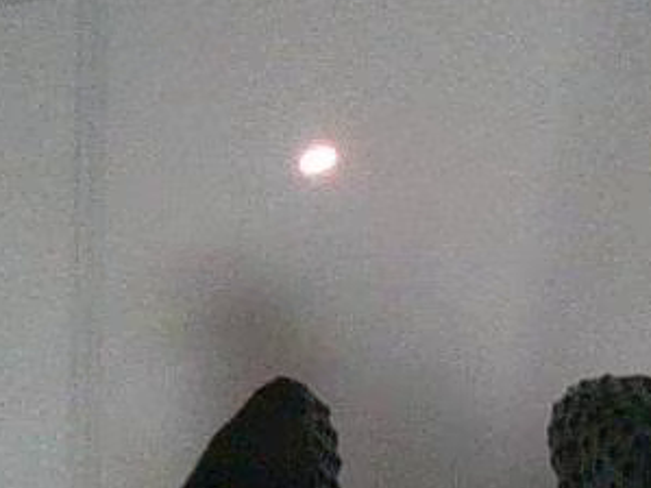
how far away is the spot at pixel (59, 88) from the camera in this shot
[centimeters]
~81.9 centimeters.
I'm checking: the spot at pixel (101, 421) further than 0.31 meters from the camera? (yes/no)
Yes.
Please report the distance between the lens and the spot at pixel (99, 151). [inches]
~31.1 inches.
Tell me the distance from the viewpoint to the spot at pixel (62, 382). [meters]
~0.722 meters.
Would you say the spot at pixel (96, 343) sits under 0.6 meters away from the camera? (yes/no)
No.
